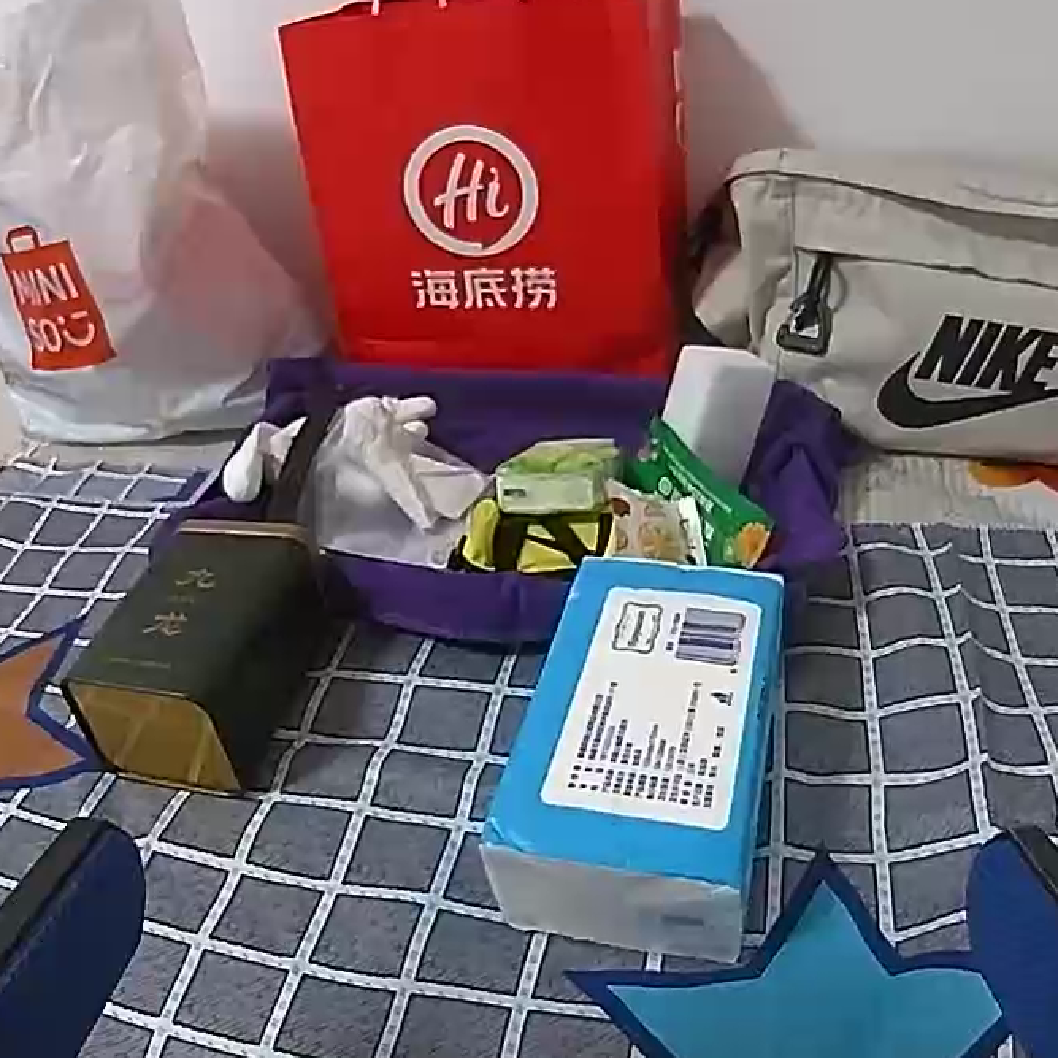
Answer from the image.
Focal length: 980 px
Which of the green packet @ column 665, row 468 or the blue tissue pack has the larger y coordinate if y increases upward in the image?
the green packet

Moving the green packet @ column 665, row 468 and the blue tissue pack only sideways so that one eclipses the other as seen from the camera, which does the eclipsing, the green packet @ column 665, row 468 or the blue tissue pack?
the blue tissue pack

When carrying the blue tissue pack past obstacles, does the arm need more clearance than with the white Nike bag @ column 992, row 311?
no

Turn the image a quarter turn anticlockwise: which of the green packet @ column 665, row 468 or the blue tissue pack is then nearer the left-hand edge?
the green packet

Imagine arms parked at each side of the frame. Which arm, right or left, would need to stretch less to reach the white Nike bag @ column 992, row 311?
right

